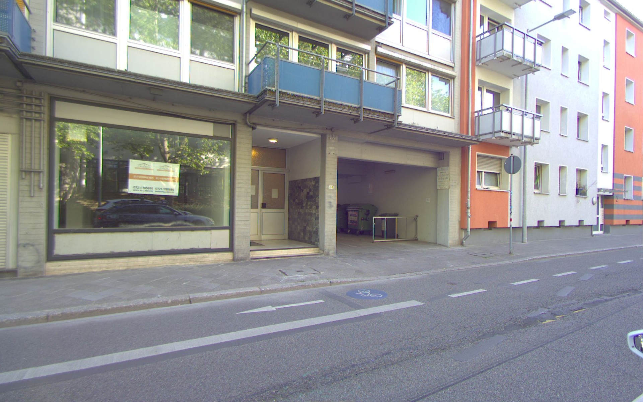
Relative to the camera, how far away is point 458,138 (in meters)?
11.1

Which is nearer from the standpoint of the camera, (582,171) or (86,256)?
(86,256)

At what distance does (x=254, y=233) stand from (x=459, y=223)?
24.7 feet

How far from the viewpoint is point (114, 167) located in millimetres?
17037

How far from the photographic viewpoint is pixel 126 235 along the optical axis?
23.2 feet

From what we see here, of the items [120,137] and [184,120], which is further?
[120,137]

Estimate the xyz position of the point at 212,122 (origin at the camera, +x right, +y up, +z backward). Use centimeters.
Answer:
(-269, 187, -795)

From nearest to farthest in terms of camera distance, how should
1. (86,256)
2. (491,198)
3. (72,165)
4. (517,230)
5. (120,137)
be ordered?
(86,256)
(120,137)
(72,165)
(491,198)
(517,230)

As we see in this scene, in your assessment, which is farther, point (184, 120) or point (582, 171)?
point (582, 171)

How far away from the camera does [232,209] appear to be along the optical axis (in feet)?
26.8

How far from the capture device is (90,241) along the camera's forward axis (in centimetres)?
679

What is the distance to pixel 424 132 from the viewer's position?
1022 cm

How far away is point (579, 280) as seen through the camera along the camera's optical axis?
705 centimetres

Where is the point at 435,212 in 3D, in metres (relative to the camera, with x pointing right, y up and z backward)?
(4.25, -0.34, -12.55)

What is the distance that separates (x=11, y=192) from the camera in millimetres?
6146

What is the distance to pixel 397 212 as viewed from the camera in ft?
47.6

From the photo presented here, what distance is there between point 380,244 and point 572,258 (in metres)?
5.84

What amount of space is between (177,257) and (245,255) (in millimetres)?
1575

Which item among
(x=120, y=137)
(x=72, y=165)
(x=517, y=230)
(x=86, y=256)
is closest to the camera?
(x=86, y=256)

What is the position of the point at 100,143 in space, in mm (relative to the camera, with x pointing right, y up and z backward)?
(-7859, 2029, -11620)

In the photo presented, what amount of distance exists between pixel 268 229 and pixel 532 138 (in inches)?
415

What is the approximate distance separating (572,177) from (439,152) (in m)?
9.66

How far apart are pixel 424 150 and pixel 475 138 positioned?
176 cm
